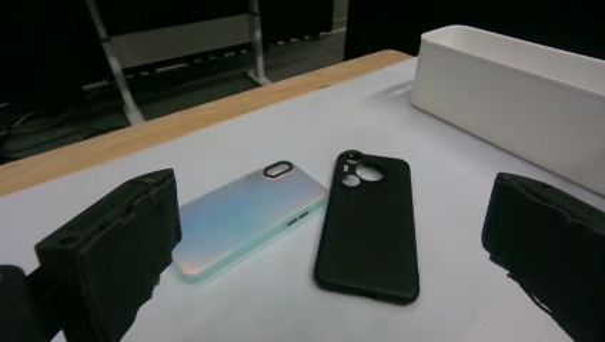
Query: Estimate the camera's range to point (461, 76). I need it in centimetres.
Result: 36.3 cm
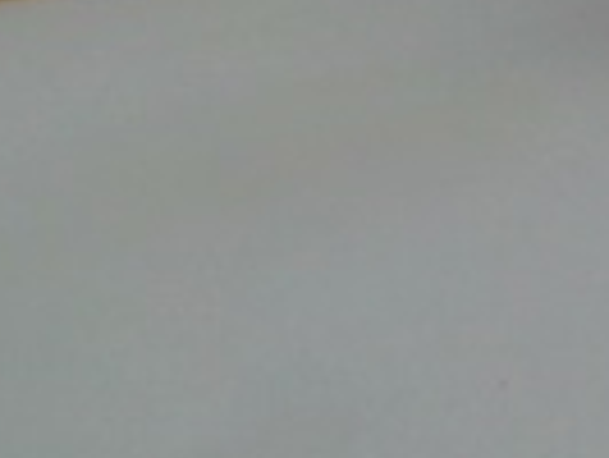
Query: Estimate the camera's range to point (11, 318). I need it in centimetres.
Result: 24.0 cm
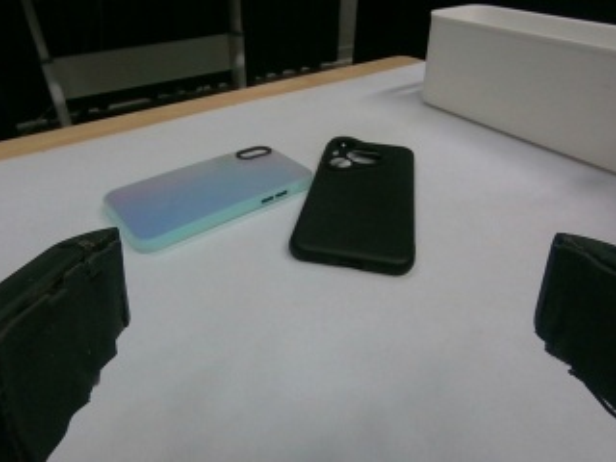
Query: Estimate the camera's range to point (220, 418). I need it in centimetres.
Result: 17.7 cm
